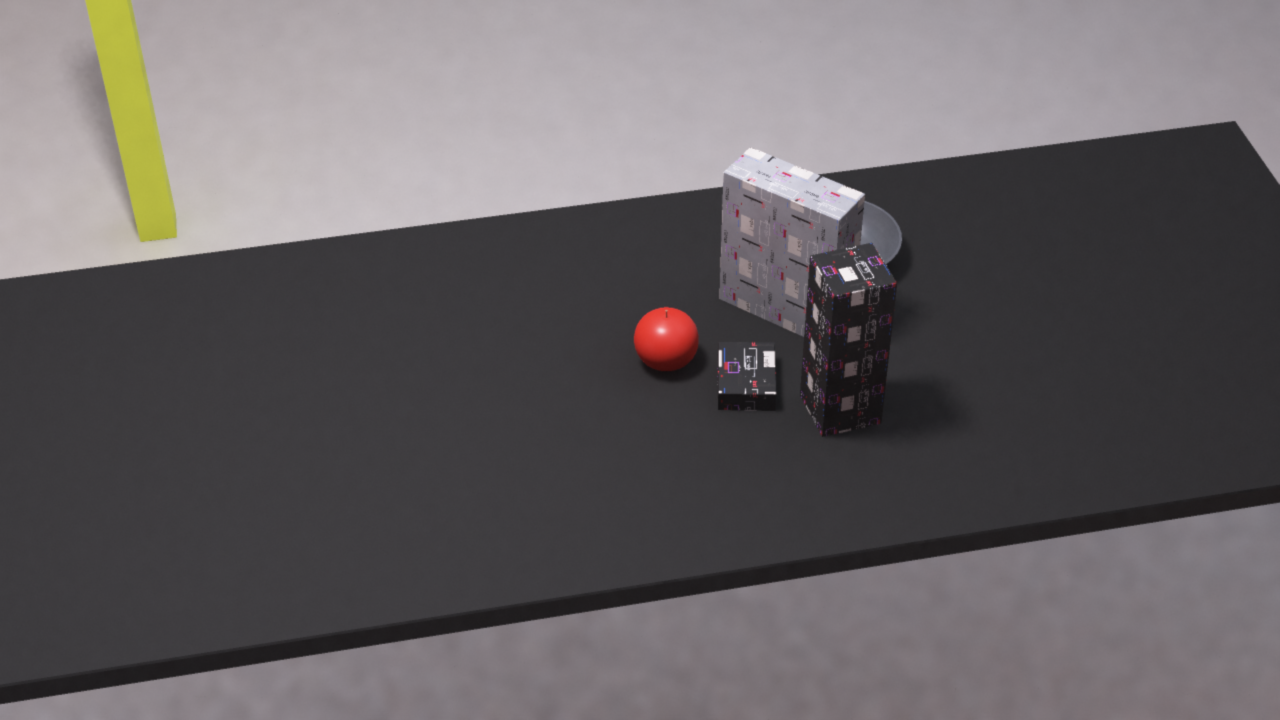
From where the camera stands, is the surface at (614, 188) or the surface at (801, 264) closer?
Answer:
surface at (801, 264)
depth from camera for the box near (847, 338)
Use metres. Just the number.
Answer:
2.11
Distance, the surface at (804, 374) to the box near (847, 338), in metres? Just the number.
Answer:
0.12
